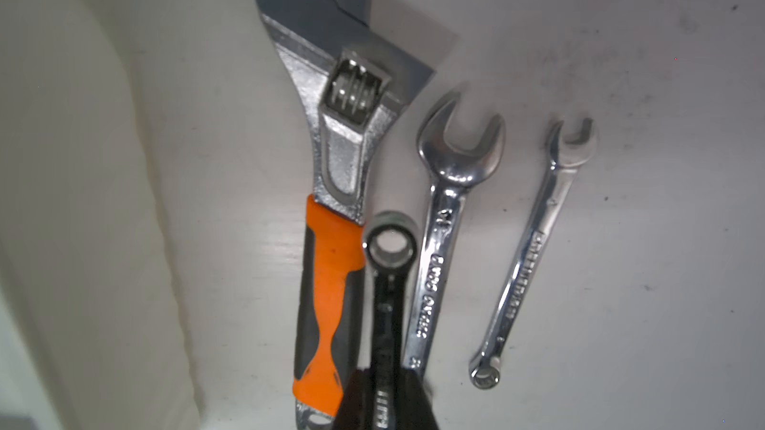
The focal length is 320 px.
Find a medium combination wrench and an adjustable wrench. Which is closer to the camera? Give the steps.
Medium combination wrench: pixel (570, 154), depth ≈ 11.7 cm
Adjustable wrench: pixel (356, 78), depth ≈ 9.6 cm
Compare the depths: 9.6 < 11.7
Answer: adjustable wrench
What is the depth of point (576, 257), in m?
0.133
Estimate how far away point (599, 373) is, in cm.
15.8
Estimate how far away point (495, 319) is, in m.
0.144
